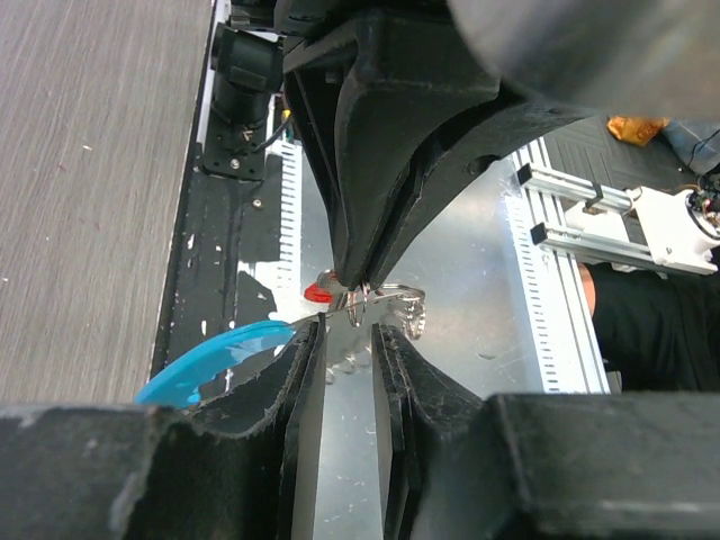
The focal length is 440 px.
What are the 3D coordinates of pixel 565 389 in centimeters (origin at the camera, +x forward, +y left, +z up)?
(59.6, -27.8, -16.0)

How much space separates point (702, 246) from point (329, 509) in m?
0.757

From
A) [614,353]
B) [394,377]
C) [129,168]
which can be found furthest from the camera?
[614,353]

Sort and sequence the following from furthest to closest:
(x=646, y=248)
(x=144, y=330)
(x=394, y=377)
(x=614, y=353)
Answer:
1. (x=614, y=353)
2. (x=646, y=248)
3. (x=144, y=330)
4. (x=394, y=377)

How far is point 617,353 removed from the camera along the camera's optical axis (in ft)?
2.693

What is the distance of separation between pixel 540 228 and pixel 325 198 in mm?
590

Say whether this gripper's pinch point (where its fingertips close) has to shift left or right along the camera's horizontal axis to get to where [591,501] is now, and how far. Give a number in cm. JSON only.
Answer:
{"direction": "right", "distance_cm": 1.9}

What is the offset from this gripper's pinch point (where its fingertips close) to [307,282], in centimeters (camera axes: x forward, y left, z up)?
(35.2, 5.7, 0.6)

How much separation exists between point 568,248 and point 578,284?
6.0 cm

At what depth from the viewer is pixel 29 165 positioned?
42.7 cm

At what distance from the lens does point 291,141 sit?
0.573 meters

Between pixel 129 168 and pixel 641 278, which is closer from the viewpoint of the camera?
pixel 129 168

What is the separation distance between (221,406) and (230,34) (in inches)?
17.02

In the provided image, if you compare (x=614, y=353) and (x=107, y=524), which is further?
(x=614, y=353)

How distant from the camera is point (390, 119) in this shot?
0.084 meters

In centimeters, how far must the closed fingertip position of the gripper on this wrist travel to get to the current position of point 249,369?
31.3

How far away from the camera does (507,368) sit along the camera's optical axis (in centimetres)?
56.9

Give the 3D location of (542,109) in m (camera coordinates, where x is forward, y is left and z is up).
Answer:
(0.083, -0.035, 0.031)

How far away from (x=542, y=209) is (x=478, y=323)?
0.887ft

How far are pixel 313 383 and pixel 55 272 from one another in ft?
1.304

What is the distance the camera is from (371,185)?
0.114 metres

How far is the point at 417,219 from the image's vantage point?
132 millimetres

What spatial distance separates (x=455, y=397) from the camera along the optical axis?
0.077 m

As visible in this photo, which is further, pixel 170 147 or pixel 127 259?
pixel 170 147

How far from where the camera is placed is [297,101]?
0.145 m

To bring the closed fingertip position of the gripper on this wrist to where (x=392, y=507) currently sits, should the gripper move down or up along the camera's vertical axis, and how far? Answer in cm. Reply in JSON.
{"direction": "down", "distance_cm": 3.1}

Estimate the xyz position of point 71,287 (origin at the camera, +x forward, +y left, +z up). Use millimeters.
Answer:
(400, 265, -14)
